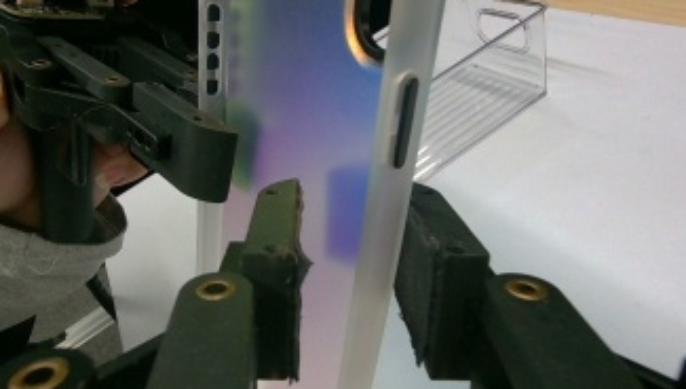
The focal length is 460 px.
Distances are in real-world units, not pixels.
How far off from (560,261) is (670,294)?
51mm

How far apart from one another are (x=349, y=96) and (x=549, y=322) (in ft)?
0.186

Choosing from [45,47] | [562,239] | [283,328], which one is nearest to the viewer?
[283,328]

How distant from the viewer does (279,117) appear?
0.385 feet

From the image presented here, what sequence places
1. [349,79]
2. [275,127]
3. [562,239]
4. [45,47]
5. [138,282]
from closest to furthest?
[349,79]
[275,127]
[45,47]
[562,239]
[138,282]

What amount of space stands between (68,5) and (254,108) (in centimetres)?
11.4

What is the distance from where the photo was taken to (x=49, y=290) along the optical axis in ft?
0.809

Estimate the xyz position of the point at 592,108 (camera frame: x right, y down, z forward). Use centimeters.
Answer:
(18.2, -6.3, 34.9)

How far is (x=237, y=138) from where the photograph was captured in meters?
0.121

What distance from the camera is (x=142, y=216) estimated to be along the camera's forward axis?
44.6cm

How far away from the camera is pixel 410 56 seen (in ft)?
0.254

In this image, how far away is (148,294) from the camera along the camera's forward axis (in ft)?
1.187

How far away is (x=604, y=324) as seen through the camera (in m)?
0.237

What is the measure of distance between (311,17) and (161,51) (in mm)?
95

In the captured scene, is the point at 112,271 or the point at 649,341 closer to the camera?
the point at 649,341

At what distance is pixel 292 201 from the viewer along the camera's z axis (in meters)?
0.091

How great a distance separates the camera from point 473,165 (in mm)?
346

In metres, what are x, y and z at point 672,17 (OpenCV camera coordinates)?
(0.287, -0.155, 0.421)

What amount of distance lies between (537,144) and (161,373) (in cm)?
33.4

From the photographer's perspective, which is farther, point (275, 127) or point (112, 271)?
point (112, 271)

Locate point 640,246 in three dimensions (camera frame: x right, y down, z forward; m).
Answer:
(0.161, 0.028, 0.261)

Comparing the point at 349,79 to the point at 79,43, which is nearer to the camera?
the point at 349,79

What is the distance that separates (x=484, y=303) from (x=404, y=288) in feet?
0.053
